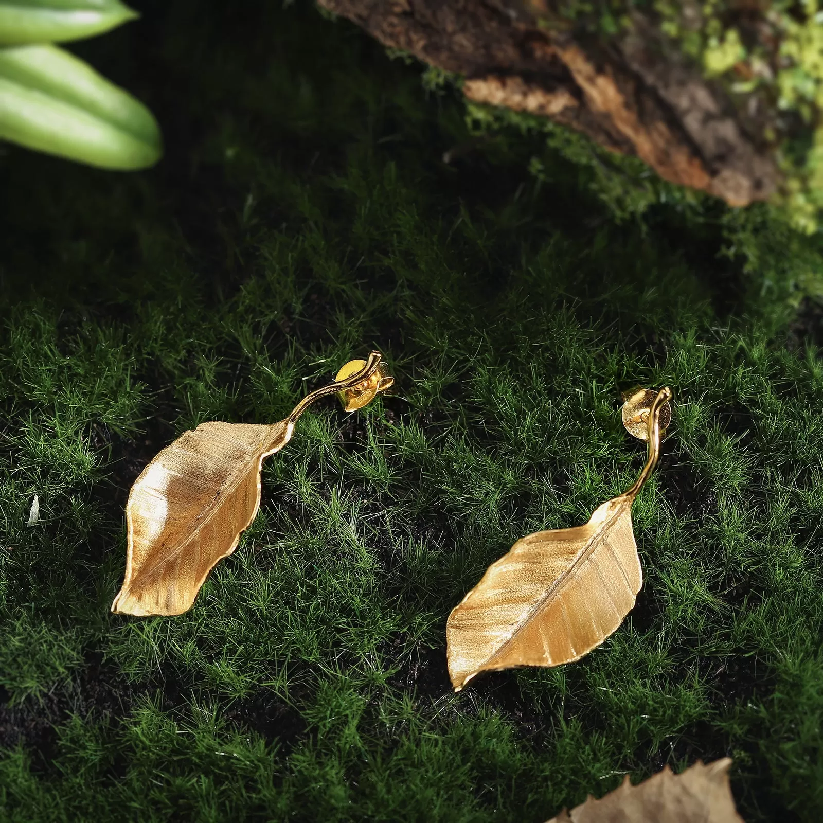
Going straight from the curved gold stem near x=652, y=441 to the gold leaf earring near x=559, y=578 covers 2.0 cm.
Going straight from the surface at x=683, y=128 to the surface at x=781, y=645 covers 6.0 cm.
Going straight from the surface at x=21, y=528 to the surface at x=329, y=204 covers 5.7 cm.
